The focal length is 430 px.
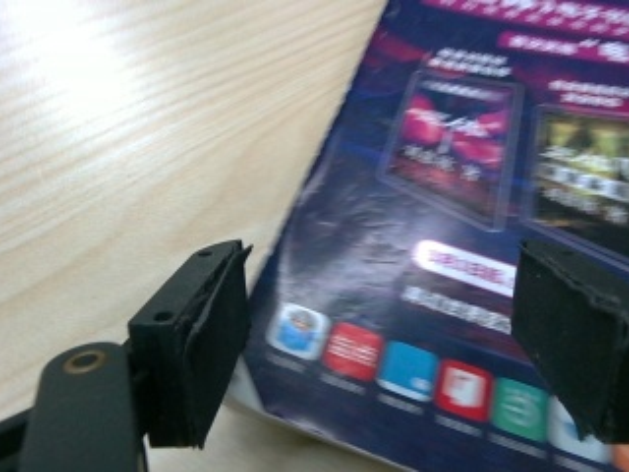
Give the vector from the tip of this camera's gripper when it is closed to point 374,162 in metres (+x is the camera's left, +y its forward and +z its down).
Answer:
(-0.002, 0.032, -0.033)

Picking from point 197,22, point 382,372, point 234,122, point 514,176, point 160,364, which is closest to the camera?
point 160,364

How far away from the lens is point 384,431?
0.107 meters

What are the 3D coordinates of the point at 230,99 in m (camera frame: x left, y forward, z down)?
(0.032, 0.171, -0.054)

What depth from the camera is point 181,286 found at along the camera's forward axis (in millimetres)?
75

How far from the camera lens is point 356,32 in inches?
7.48

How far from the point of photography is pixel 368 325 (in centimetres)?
10.4

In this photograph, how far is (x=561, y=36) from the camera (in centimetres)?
17.9

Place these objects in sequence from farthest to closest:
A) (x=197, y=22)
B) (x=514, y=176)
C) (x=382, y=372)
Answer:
(x=197, y=22), (x=514, y=176), (x=382, y=372)

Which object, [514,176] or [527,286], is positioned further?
[514,176]

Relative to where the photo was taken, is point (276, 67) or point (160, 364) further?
point (276, 67)

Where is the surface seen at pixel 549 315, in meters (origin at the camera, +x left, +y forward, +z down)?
(-0.044, 0.077, 0.015)

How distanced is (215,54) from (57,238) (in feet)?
0.318

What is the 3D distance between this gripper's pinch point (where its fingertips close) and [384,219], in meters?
0.020

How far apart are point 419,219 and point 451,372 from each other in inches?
1.80

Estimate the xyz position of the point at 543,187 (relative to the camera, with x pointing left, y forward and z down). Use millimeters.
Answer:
(-79, 140, -17)

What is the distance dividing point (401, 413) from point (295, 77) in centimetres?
13.4

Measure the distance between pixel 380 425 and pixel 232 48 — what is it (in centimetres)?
15.9

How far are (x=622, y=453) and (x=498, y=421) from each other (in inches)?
1.09

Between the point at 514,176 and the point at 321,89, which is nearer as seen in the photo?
the point at 514,176

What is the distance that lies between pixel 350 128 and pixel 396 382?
9.0 centimetres

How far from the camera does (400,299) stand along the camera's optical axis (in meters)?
0.109

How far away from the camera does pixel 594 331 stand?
0.214 feet

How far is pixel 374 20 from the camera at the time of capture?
19.6 centimetres

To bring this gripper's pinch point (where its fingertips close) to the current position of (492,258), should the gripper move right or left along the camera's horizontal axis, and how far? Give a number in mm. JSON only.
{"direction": "right", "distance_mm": 32}

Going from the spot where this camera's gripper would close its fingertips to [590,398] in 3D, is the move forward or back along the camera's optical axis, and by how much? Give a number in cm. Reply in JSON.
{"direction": "back", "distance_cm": 4.6}

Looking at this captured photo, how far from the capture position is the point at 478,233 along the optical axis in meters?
0.123
